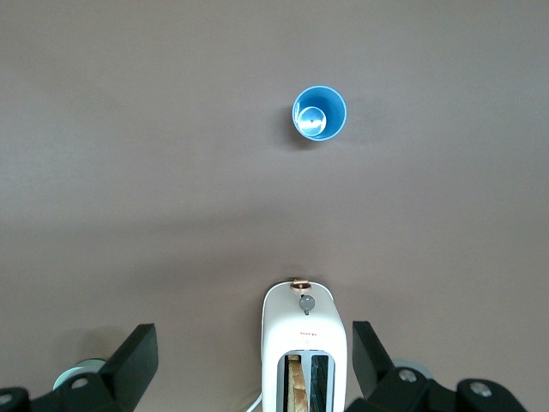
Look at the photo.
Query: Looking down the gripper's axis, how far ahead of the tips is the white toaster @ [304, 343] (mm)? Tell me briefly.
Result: Around 327 millimeters forward.
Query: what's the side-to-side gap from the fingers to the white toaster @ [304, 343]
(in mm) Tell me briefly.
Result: For the white toaster @ [304, 343]: 58 millimeters to the right.
